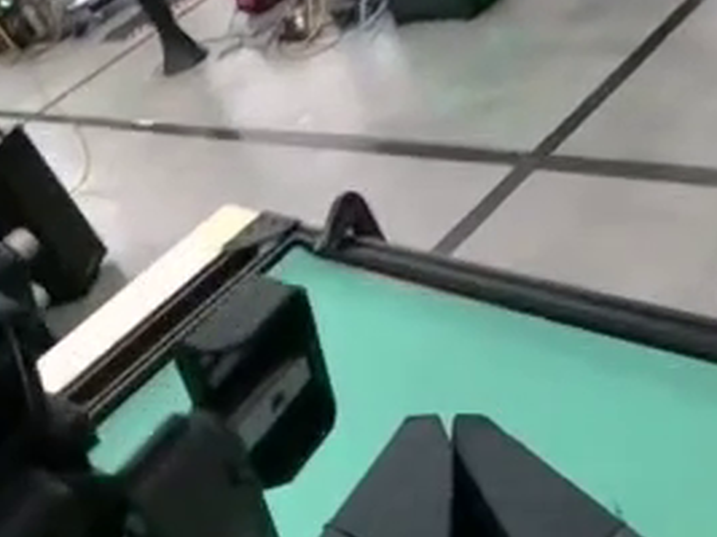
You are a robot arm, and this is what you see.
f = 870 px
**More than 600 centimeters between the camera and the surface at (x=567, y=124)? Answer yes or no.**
No.

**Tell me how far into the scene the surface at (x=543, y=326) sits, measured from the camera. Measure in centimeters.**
61.1 centimeters.

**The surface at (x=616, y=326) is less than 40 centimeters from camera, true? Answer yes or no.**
No.

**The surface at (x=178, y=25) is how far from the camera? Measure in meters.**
4.660 meters.

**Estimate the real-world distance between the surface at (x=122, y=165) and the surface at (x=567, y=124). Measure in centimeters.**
214.7 centimeters.

